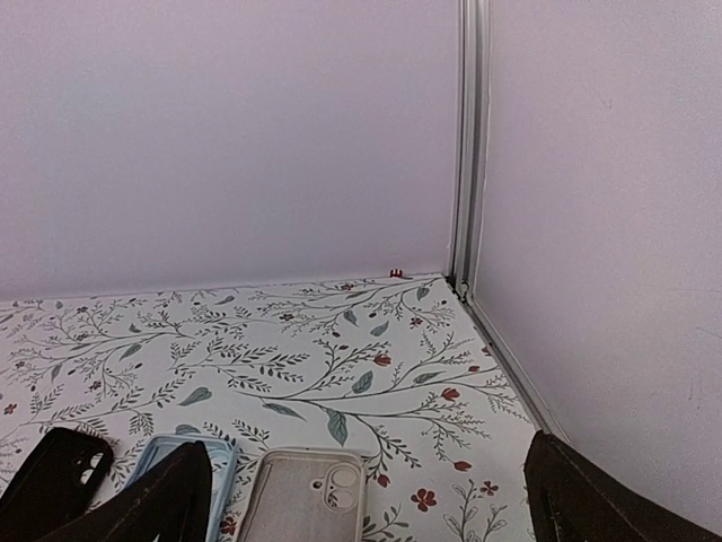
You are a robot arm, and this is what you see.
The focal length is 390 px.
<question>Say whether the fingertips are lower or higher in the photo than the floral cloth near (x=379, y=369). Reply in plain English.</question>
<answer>The fingertips are lower in the photo.</answer>
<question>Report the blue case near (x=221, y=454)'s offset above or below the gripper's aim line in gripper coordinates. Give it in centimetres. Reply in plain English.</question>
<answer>The TCP, moving up or down in the gripper's own frame to center on the blue case near (x=221, y=454), needs to go 14.3 centimeters down.</answer>
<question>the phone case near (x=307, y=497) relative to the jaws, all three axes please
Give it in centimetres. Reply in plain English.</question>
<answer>That's 3.7 centimeters to the left, 14.1 centimeters down and 7.4 centimeters forward.</answer>
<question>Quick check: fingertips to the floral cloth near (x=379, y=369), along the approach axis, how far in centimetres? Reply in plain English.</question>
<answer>20.8 centimeters ahead.</answer>
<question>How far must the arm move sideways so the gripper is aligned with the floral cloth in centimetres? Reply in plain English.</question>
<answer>Roughly 1.5 centimeters to the right.</answer>
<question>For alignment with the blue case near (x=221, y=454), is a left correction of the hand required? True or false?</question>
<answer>True.</answer>
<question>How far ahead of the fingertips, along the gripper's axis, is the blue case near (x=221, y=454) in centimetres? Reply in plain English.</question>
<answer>The blue case near (x=221, y=454) is 10.6 centimeters ahead.</answer>
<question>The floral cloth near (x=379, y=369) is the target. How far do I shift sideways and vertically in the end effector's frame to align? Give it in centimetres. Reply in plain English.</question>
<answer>In the gripper's frame, pointing the fingers straight at the floral cloth near (x=379, y=369) calls for a shift of 1.5 centimeters to the right and 14.0 centimeters down.</answer>
